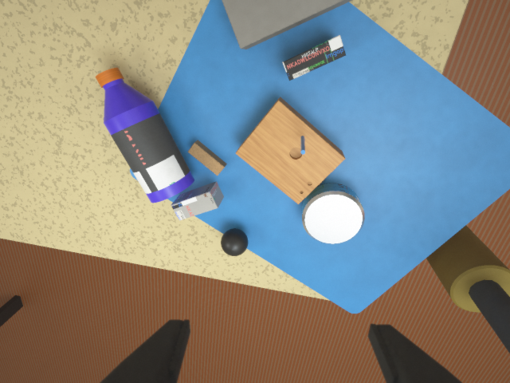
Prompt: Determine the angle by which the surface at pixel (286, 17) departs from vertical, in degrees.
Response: 90

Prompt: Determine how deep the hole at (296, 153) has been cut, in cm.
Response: 0.7

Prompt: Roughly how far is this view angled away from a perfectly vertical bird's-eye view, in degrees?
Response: 26

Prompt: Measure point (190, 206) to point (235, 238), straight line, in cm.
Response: 8.2

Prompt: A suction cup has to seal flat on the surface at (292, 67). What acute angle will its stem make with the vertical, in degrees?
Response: 0

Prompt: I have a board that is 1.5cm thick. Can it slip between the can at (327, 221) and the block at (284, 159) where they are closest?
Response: No.

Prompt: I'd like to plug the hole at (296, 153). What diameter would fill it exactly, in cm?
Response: 1.6

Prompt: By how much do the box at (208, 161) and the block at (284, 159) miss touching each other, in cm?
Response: 3.3

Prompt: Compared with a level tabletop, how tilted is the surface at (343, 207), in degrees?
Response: 0

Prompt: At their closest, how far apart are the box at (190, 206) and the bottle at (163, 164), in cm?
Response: 1.9

